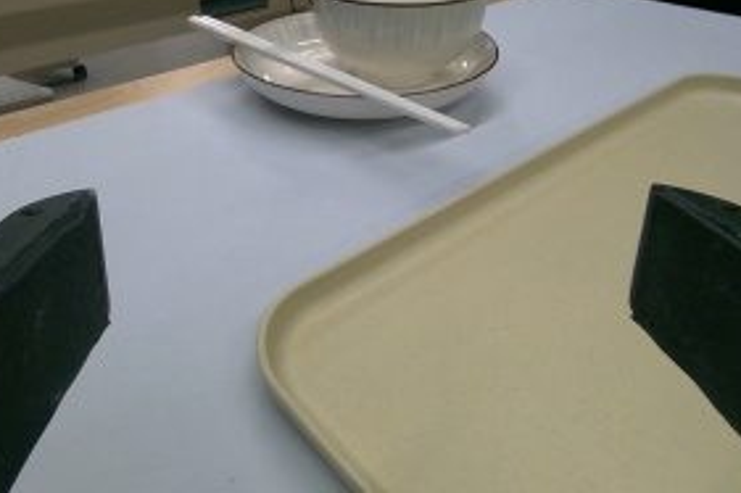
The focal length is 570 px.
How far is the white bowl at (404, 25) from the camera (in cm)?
35.4
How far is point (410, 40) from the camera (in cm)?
33.8
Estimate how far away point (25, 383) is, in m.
0.068
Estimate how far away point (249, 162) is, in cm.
32.2
